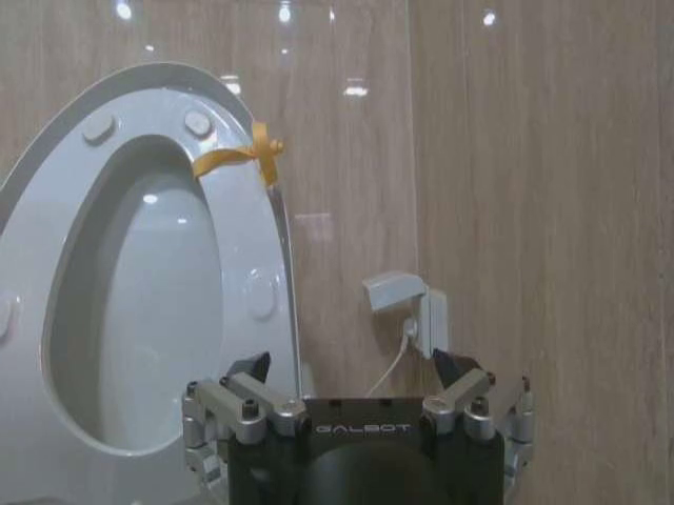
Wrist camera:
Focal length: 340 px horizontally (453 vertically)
The spot at pixel (172, 74) lies at roughly 51.6 cm from the camera.
The spot at pixel (311, 343) lies at roughly 72.3 cm from the camera.
The spot at pixel (251, 34) lies at roughly 75.4 cm from the camera.
The spot at pixel (382, 195) lies at roughly 75.1 cm from the camera.
The spot at pixel (516, 294) lies at roughly 43.3 cm from the camera.
The spot at pixel (352, 256) lies at roughly 73.6 cm from the camera.
The spot at pixel (352, 256) and the spot at pixel (172, 74) sit about 41.4 cm from each other.
The spot at pixel (516, 294) and the spot at pixel (311, 343) are 42.1 cm apart.
